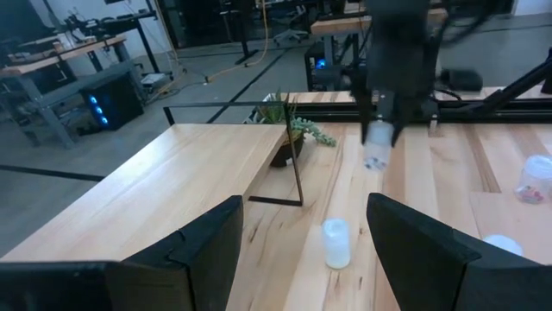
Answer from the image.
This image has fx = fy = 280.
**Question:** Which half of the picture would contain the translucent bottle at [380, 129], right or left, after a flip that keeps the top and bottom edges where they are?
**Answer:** Left.

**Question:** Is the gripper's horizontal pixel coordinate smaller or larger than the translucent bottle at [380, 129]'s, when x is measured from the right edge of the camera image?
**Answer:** Larger.

